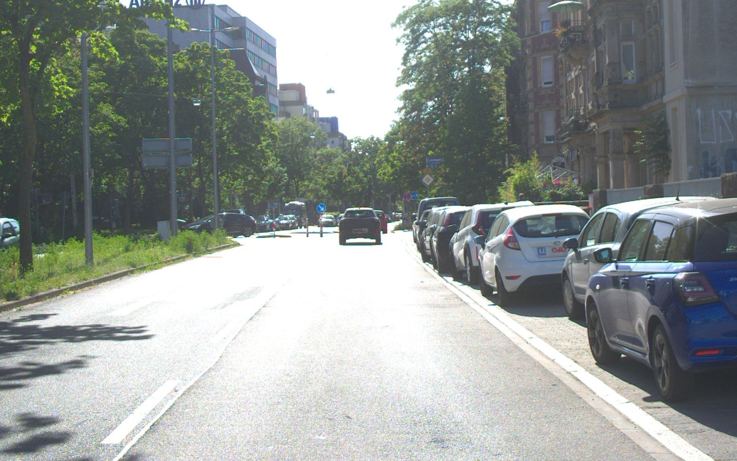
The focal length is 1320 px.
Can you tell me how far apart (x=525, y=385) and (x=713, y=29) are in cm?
2832

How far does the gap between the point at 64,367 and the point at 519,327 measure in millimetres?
6276

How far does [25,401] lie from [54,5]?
49.2ft

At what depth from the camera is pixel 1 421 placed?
30.7ft

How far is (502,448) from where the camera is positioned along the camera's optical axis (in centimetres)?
838

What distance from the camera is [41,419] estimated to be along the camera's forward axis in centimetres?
947

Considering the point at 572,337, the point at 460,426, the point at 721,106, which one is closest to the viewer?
the point at 460,426

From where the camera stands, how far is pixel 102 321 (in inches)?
676

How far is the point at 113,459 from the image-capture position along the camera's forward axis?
7952 mm

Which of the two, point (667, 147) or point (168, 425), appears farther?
point (667, 147)

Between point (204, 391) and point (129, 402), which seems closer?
point (129, 402)

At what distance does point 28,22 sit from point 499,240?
1001cm

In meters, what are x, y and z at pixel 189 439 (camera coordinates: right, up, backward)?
(-1.18, -1.36, -8.70)

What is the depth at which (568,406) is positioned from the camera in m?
10.1

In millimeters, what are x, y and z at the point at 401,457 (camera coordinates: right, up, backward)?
(196, -1354, -7930)

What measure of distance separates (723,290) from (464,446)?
2514 mm

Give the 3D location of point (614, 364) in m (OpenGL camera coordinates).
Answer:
(2.32, -1.25, -12.45)

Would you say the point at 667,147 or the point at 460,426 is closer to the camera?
the point at 460,426

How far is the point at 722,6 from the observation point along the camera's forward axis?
37.3 metres

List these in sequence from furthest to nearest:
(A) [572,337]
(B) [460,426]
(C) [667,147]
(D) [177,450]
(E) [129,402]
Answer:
(C) [667,147], (A) [572,337], (E) [129,402], (B) [460,426], (D) [177,450]

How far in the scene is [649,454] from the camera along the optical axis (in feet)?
26.6

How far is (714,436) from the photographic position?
8.57 m

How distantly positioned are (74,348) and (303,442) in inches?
240
